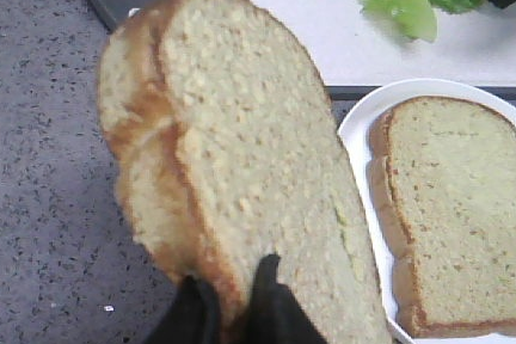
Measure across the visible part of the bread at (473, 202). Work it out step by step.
Real size ≈ 14.1 cm
Edges: (452, 98), (501, 333)
Apparent size = √((501 - 452)² + (333 - 98)²) = 240 px
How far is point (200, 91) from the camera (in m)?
0.122
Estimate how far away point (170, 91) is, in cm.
11.5
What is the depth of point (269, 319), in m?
0.101
